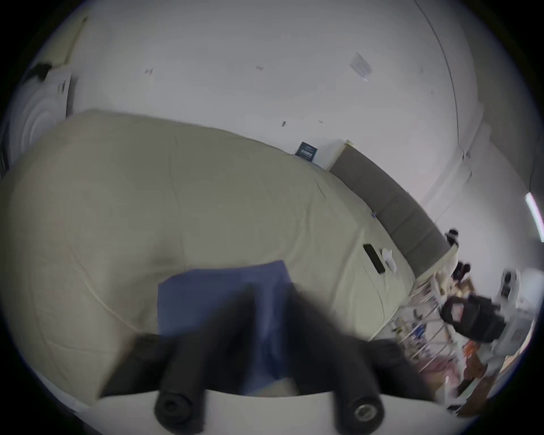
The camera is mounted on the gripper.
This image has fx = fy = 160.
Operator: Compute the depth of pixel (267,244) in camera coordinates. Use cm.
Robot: Depth: 37.9cm.
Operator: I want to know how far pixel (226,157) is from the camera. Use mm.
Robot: 649mm.
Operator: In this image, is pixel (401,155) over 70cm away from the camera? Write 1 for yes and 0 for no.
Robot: 1
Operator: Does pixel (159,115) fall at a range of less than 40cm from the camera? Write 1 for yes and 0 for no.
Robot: 0
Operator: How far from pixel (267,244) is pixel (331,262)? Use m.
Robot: My estimate is 0.209m.
